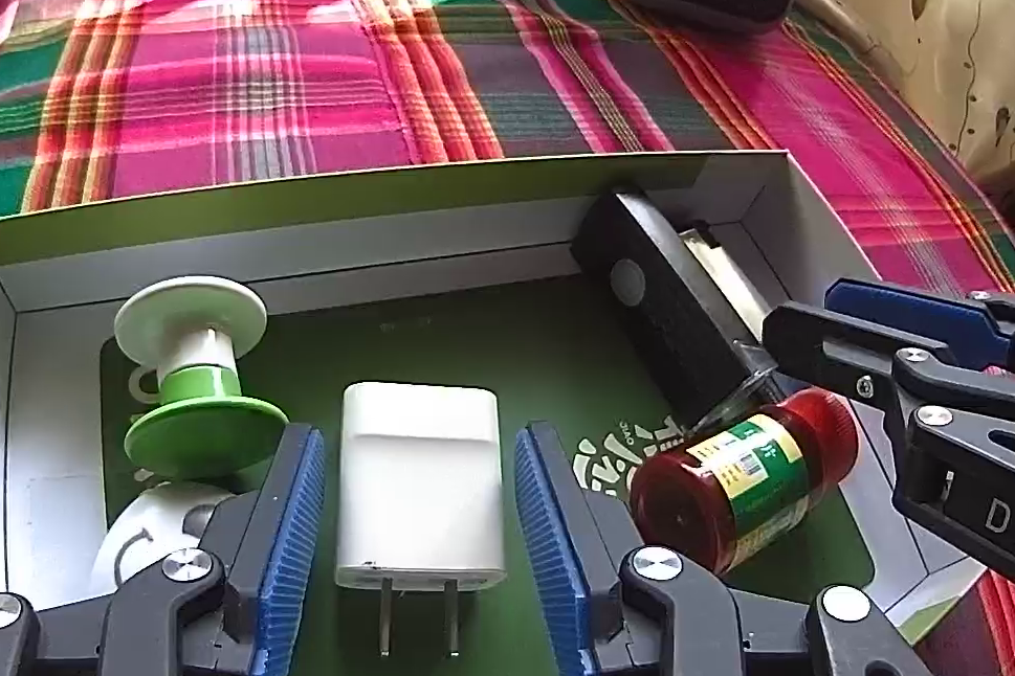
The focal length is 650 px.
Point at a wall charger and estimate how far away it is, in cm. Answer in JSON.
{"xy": [421, 485], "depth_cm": 11.7}
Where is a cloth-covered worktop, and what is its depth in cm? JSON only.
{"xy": [311, 66], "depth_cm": 23.0}
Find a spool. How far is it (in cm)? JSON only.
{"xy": [191, 379], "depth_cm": 11.8}
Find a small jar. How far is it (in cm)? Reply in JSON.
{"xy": [746, 480], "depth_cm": 11.4}
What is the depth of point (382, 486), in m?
0.12
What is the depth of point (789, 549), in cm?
13.7
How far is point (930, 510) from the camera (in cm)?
7.1
